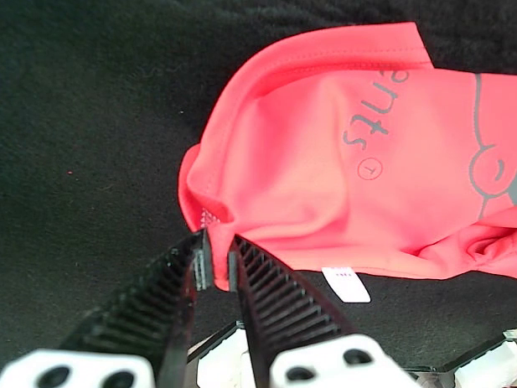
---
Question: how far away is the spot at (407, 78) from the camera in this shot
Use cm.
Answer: 17.5 centimeters

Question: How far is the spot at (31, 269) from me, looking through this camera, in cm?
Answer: 23.4 centimeters

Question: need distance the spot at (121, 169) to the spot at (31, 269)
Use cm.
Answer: 9.4 centimeters

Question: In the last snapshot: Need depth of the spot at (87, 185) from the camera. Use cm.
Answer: 20.7 centimeters

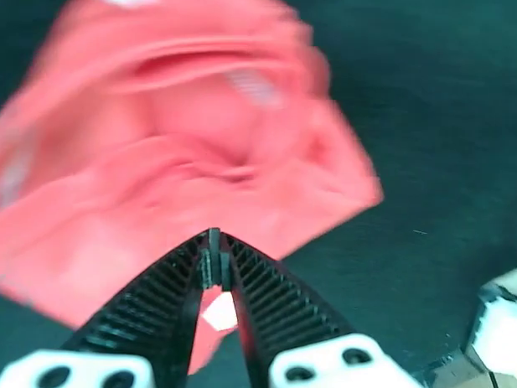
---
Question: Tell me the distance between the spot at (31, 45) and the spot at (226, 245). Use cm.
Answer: 10.5 centimeters

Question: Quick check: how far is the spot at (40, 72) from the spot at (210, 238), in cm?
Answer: 9.1 centimeters

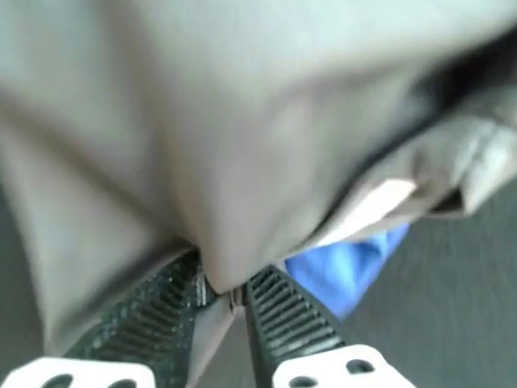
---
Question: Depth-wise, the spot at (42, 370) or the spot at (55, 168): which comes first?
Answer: the spot at (42, 370)

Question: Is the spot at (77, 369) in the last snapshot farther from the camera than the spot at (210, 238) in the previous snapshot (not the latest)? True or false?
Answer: false

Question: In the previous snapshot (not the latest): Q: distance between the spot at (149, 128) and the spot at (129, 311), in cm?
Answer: 8.9 centimeters

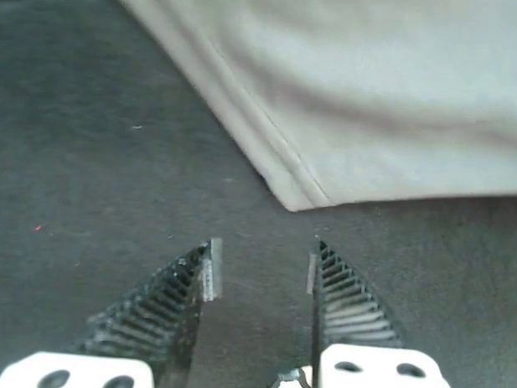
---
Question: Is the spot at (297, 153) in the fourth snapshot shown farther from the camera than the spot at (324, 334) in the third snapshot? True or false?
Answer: true

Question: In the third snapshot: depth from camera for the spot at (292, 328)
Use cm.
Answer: 10.7 centimeters

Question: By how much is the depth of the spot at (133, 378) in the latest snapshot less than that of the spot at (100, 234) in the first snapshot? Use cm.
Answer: 15.4 centimeters

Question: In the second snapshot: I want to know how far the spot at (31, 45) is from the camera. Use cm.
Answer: 14.0 centimeters

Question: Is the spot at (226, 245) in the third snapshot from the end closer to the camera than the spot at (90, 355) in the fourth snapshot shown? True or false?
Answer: false

